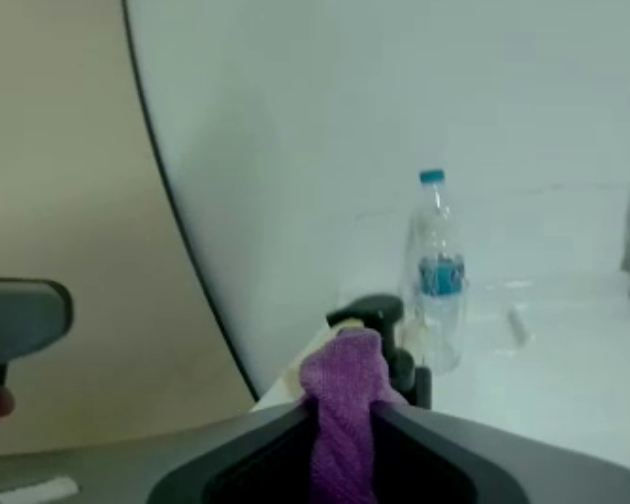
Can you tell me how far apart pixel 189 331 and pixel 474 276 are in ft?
1.862

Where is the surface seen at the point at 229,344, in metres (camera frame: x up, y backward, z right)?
(-0.217, -0.655, -0.208)

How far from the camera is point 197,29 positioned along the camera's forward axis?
51.3 cm

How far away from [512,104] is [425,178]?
18.3 cm

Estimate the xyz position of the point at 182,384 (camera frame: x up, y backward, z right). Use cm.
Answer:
(-26.7, -53.8, -28.1)

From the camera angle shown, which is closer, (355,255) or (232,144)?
(355,255)

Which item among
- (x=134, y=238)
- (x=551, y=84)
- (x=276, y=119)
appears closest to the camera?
(x=551, y=84)

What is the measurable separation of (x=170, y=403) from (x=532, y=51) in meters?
0.869

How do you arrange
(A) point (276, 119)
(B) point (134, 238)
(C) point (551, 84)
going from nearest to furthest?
1. (C) point (551, 84)
2. (A) point (276, 119)
3. (B) point (134, 238)

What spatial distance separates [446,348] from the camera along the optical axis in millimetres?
324

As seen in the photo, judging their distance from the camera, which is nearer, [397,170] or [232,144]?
[397,170]

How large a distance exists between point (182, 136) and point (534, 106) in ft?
2.163

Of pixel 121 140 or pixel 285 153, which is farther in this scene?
pixel 121 140

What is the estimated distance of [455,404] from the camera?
0.816 ft

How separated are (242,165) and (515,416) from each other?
0.571 metres

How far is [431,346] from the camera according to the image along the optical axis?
1.087ft

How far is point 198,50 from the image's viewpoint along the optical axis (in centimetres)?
52.3

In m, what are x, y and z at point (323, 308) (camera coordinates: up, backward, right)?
(-0.107, -0.532, 0.015)

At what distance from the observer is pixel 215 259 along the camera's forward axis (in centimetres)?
62.0

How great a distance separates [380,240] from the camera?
45.9cm

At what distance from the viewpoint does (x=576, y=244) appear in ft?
1.063

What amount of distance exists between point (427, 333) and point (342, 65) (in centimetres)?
43.0

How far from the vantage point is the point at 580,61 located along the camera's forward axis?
0.868ft
